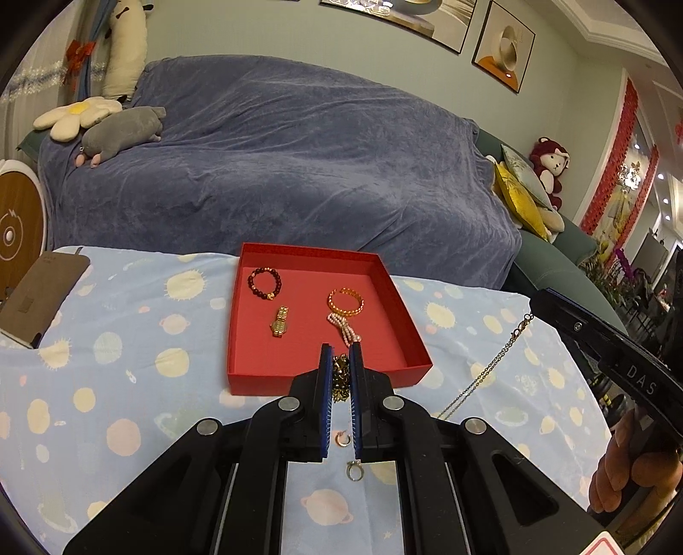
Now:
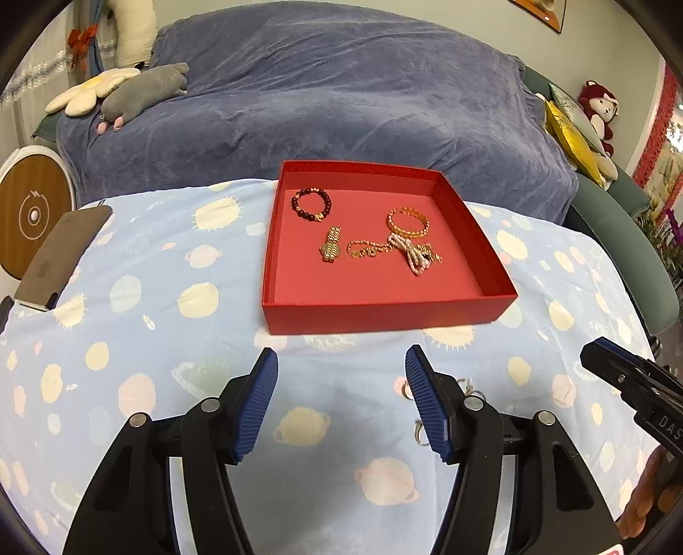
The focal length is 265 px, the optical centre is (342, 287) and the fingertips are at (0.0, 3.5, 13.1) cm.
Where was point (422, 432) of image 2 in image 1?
[352, 471]
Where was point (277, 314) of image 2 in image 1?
[237, 379]
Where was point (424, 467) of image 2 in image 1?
[356, 496]
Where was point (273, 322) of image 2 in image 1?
[234, 385]
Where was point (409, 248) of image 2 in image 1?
[344, 326]
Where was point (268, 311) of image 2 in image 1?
[230, 377]
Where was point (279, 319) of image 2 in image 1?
[239, 383]
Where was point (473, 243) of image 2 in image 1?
[400, 319]
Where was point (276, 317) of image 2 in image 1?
[236, 381]
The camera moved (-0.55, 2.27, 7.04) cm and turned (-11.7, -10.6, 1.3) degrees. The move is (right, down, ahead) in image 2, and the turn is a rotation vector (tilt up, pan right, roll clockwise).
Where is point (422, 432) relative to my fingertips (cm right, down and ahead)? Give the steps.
In image 1: (352, 471)
Lens distortion: too large to triangulate
Estimated depth ≈ 18.7 cm
Right of the camera ≈ 6.5 cm
Down from the camera ≈ 11.9 cm
Offset = (right, down, depth) − fingertips = (6.5, 11.9, 18.7) − (0.0, 3.5, 13.1) = (6.5, 8.4, 5.6) cm
Would closing now pinch that exact spot? no
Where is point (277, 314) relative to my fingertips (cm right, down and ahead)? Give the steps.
In image 1: (237, 379)
Lens distortion: too large to triangulate
Estimated depth ≈ 20.0 cm
Right of the camera = (x − centre x) × depth ÷ focal length = (277 − 342) × 20.0 ÷ 265 = -4.9 cm
Down from the camera = (y − centre y) × depth ÷ focal length = (314 − 287) × 20.0 ÷ 265 = 2.0 cm
Offset = (right, down, depth) − fingertips = (-4.9, 2.0, 20.0) − (0.0, 3.5, 13.1) = (-4.9, -1.5, 6.9) cm
Would closing now pinch that exact spot? no
